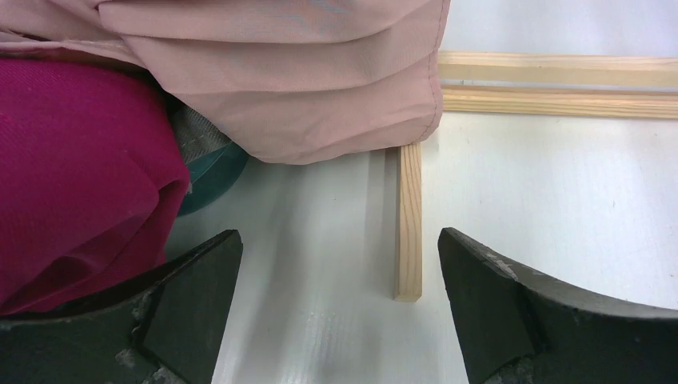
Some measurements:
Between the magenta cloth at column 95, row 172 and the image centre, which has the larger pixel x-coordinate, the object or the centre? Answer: The centre.
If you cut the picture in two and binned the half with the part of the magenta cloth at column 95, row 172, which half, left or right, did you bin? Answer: Left.
